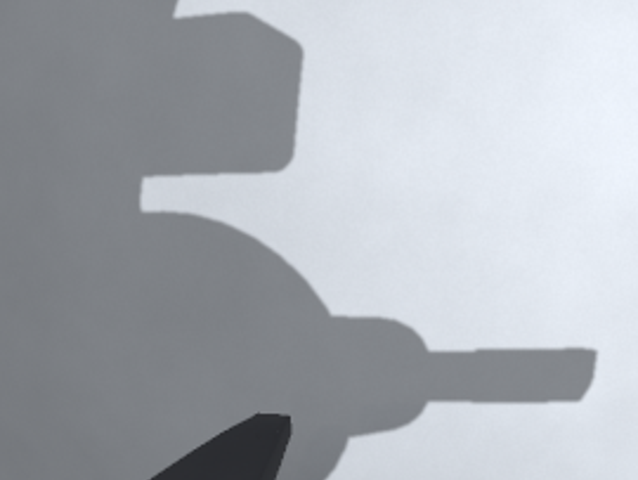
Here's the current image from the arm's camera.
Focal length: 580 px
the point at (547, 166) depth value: 0.123 meters
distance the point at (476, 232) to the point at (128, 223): 0.086 meters
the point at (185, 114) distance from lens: 0.136 meters
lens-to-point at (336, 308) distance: 0.140 meters
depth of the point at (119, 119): 0.139 meters
